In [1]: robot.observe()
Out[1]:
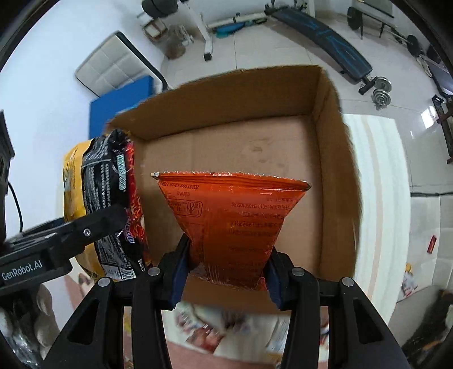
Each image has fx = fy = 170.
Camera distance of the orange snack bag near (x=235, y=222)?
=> approximately 2.9 inches
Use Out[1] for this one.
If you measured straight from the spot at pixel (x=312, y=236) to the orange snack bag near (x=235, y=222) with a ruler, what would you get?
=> approximately 7.4 inches
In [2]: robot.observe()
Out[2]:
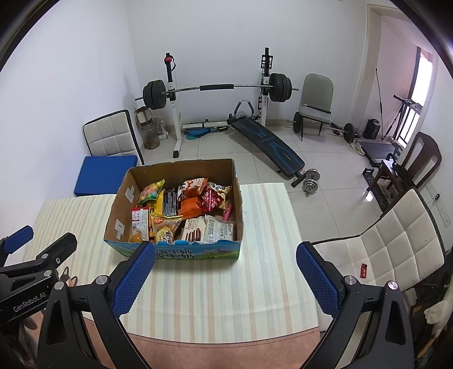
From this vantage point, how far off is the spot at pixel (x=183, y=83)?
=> approximately 65.6 inches
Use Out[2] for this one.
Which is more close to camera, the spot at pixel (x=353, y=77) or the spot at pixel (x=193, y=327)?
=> the spot at pixel (x=193, y=327)
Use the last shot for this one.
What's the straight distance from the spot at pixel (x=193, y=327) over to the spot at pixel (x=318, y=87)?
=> approximately 91.9 inches
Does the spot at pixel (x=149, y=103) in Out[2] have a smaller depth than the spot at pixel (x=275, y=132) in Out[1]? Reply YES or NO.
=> NO
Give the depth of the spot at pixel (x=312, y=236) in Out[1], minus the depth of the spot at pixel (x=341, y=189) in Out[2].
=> -49.1 inches
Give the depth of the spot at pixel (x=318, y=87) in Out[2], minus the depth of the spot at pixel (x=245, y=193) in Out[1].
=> 59.7 inches
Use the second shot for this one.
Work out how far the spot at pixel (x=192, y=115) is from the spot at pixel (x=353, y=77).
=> approximately 90.2 inches
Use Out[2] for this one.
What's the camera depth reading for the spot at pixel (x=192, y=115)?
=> approximately 78.2 inches
